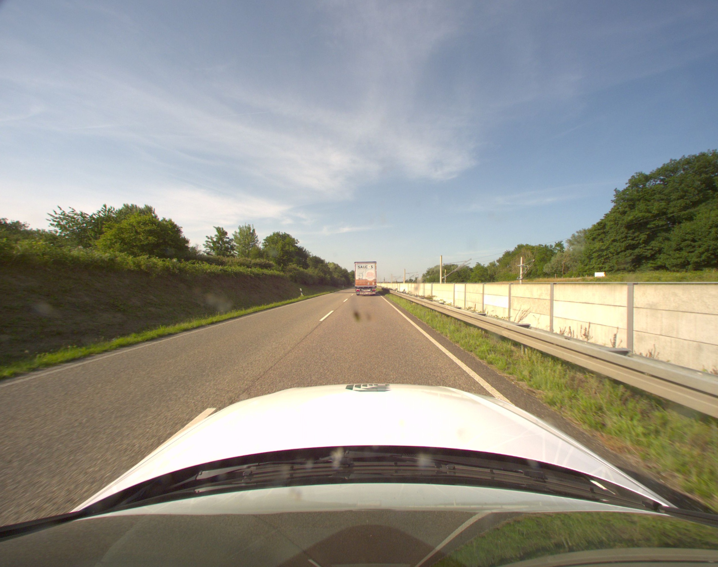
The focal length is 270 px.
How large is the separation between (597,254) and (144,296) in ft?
244

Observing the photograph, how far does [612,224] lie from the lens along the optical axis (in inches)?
2157

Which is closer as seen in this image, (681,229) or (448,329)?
(448,329)

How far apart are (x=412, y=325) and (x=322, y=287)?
5231 cm

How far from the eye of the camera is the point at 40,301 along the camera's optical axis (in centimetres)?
831

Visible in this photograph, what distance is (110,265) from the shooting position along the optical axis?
1251 cm

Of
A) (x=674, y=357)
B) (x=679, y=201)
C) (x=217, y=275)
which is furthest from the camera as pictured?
(x=679, y=201)

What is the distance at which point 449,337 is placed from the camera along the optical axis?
7.15 meters

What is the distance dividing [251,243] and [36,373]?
69560 mm

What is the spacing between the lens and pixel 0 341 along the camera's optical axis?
6433 millimetres

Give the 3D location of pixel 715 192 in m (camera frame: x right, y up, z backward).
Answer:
(60.58, 15.18, -46.26)

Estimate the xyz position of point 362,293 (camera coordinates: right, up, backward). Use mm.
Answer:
(-222, -1289, -31082)

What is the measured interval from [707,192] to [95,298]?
75.6 m

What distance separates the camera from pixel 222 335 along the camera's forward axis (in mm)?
7807

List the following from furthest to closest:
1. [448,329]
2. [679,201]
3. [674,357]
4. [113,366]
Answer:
[679,201] → [674,357] → [448,329] → [113,366]

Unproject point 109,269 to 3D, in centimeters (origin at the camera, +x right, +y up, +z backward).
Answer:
(-1170, 55, -1234)

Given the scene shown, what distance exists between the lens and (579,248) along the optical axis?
71634 millimetres

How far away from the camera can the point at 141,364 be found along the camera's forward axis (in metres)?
5.15

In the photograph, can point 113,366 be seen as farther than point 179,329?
No

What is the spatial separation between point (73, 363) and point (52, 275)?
24.2 feet

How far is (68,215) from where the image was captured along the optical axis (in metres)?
40.7

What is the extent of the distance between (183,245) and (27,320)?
2545cm

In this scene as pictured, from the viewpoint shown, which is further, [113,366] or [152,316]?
[152,316]
